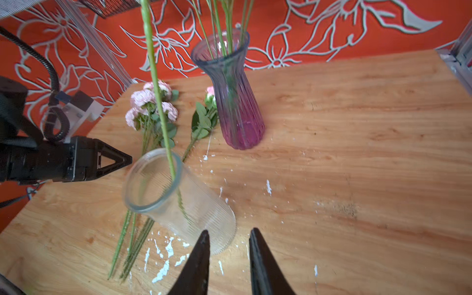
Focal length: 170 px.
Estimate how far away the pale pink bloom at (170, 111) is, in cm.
52.7
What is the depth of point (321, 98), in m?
0.435
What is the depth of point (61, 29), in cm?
61.8
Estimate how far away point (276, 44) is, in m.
0.545
